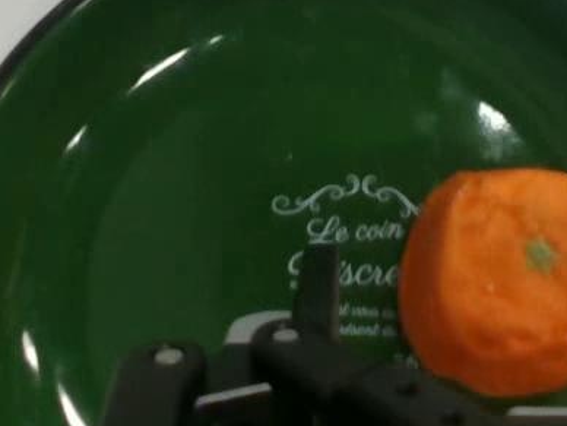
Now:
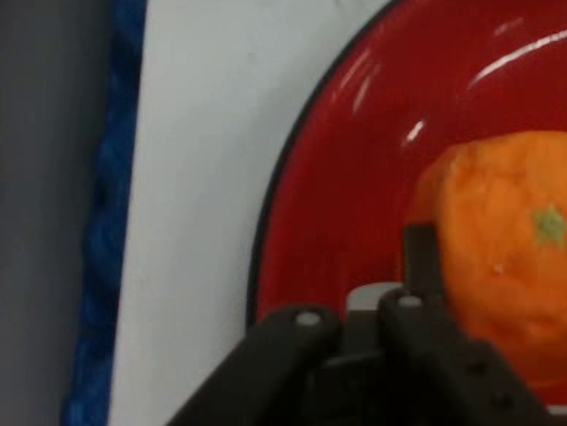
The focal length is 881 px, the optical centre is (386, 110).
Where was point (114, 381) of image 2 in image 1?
out of view
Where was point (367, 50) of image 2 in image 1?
out of view
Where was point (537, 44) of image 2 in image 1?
out of view
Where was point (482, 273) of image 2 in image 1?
moved
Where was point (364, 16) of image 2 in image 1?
out of view
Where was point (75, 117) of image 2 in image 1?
out of view
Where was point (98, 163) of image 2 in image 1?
out of view
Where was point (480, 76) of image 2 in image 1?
out of view
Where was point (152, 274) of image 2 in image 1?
out of view
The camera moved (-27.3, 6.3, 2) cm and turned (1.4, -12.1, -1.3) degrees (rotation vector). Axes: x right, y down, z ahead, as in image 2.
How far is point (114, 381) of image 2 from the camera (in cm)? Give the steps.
In image 1: out of view, so can't triangulate
Depth ~ 28.6 cm
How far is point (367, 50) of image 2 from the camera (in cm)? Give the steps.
In image 1: out of view, so can't triangulate
Depth ~ 26.9 cm
